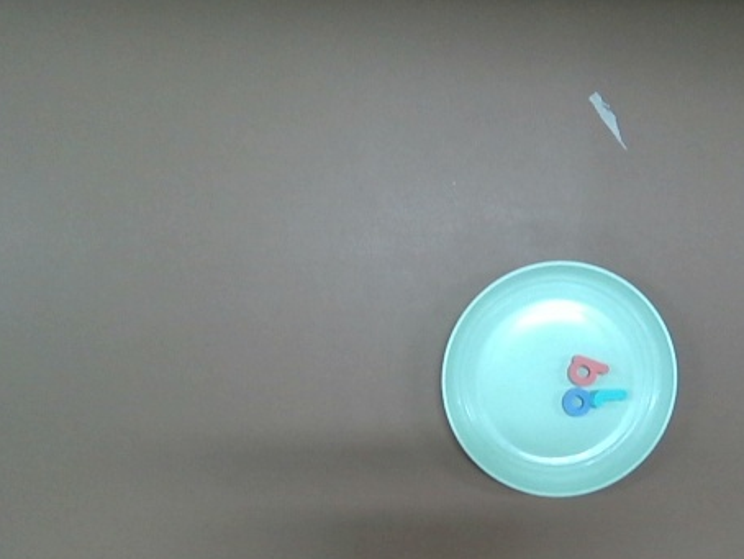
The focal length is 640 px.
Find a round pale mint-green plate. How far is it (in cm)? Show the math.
Pixel: (549, 441)
Opposite edges: (559, 261), (559, 495)
Apparent size = 495 - 261 = 234 px
True size: about 20.0 cm
Depth = focal length * true size / apparent size = 640 * 20.0 / 234 = 54.7 cm
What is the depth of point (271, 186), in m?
0.536
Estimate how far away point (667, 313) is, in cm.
55.8
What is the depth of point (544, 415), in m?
0.555
